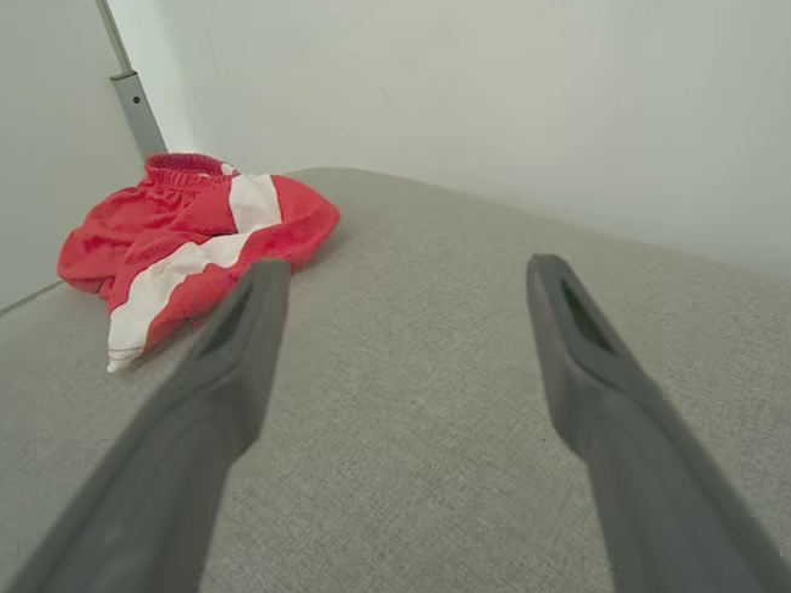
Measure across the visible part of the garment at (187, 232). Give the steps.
Actual size ≈ 17.1 cm
Opposite edges: (85, 291), (286, 177)
Size in pixels = √((286 − 85)² + (291 − 177)²) = 231 px
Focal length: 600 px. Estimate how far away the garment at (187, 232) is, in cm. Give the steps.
Depth = focal length × actual size ÷ size in pixels = 600 × 17.1 ÷ 231 = 44.4 cm
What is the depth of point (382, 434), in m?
0.274
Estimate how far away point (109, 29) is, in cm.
98.5
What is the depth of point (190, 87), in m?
1.055
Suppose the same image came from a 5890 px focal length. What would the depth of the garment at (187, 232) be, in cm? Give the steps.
Depth = focal length × actual size ÷ size in pixels = 5890 × 17.1 ÷ 231 = 436.0 cm
